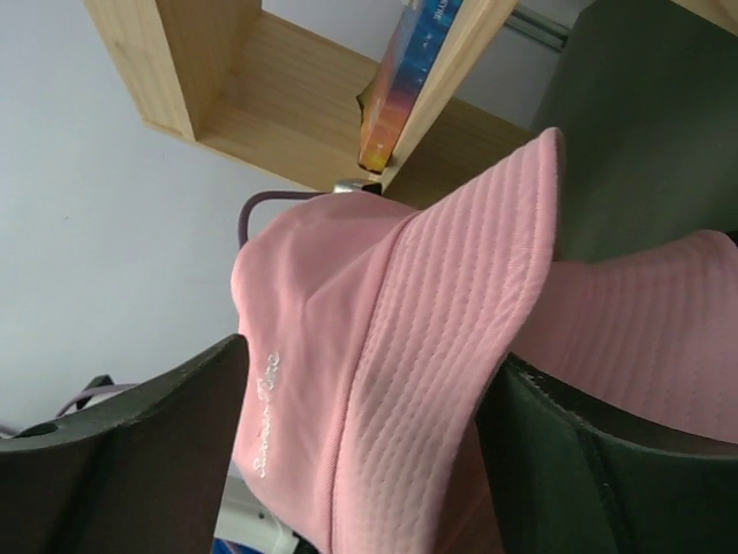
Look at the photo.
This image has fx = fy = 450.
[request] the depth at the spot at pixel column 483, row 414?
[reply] about 0.127m
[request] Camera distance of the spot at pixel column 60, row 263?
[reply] about 0.748m
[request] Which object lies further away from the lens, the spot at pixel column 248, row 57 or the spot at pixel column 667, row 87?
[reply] the spot at pixel column 248, row 57
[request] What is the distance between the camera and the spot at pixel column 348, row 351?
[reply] about 0.153m
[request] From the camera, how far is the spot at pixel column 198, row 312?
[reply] about 0.786m
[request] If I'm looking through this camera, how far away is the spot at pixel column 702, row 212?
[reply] about 0.324m
